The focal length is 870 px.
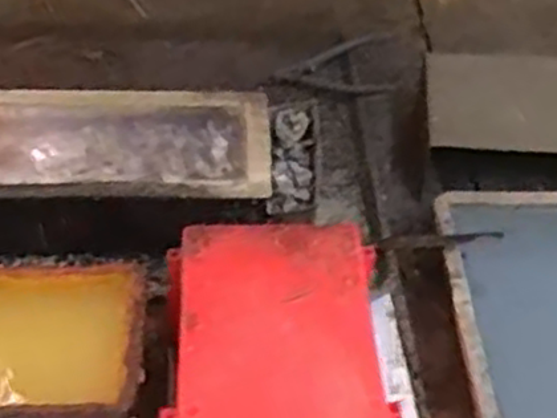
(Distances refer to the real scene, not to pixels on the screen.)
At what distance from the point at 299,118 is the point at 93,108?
0.190m

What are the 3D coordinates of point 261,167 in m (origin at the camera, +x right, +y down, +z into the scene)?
(-0.014, -0.036, 0.763)

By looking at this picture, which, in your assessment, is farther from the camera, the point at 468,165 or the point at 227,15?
the point at 227,15

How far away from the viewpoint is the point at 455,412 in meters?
0.711

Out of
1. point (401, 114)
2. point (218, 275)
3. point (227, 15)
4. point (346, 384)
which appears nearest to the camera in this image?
point (346, 384)

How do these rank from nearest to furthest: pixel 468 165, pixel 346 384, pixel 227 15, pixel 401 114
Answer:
pixel 346 384
pixel 468 165
pixel 401 114
pixel 227 15

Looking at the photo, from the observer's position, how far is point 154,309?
744mm

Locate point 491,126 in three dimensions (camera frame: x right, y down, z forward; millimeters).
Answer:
(204, -79, 830)

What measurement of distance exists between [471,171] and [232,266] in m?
0.309

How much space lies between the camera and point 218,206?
73.8 cm

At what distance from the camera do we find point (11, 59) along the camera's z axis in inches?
38.62

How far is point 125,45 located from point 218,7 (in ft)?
0.579

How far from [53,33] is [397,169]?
0.427 m

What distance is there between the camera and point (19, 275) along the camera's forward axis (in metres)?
0.708

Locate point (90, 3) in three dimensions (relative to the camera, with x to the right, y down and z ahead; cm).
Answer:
(-23.2, -25.5, 109.2)

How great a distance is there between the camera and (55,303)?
2.274 feet

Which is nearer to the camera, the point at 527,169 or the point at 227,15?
the point at 527,169

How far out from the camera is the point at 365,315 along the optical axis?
1.997 feet

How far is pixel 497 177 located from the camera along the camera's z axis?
0.839 meters

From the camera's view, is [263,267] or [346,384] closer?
[346,384]

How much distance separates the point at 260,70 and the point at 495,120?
0.294 meters

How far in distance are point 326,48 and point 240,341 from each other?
0.490m

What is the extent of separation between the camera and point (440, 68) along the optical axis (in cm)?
90.9
